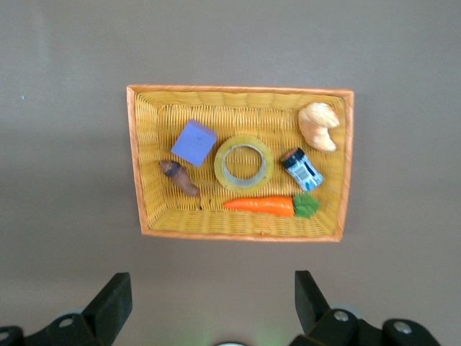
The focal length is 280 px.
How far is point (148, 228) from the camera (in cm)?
53.8
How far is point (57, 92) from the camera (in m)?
0.553
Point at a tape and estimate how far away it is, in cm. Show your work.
Location: (238, 185)
Edge pixels: (223, 185), (264, 144)
Span in pixels = √((264 − 223)² + (185 − 144)²) = 58 px
Real span ≈ 11.6 cm
Depth = focal length × real span / span in pixels = 280 × 11.6 / 58 = 56.0 cm
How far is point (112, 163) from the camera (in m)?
0.580
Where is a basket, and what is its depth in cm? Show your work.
Location: (263, 113)
Edge pixels: (132, 161), (350, 165)
Span in pixels = √((350 − 132)² + (165 − 161)²) = 218 px
Real span ≈ 39.4 cm
Depth = focal length × real span / span in pixels = 280 × 39.4 / 218 = 50.6 cm
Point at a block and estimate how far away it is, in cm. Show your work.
Location: (196, 140)
Edge pixels: (185, 159), (204, 126)
Span in pixels = √((204 − 185)² + (159 − 126)²) = 38 px
Real span ≈ 7.0 cm
Depth = focal length × real span / span in pixels = 280 × 7.0 / 38 = 51.6 cm
